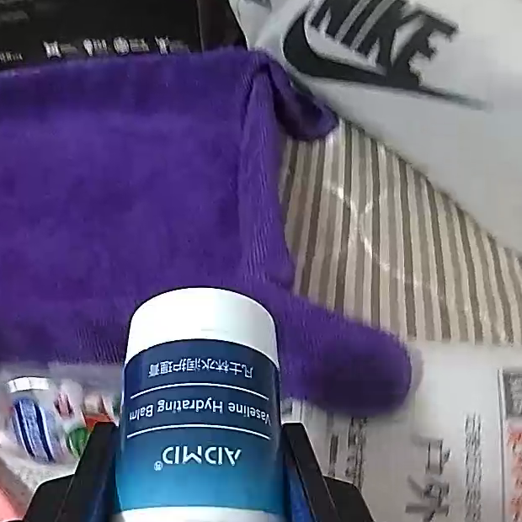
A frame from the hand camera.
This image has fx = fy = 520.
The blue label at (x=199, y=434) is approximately 3.1 centimeters in width.
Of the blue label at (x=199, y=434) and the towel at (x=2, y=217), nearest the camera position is the blue label.
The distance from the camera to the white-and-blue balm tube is 8.6 centimeters.
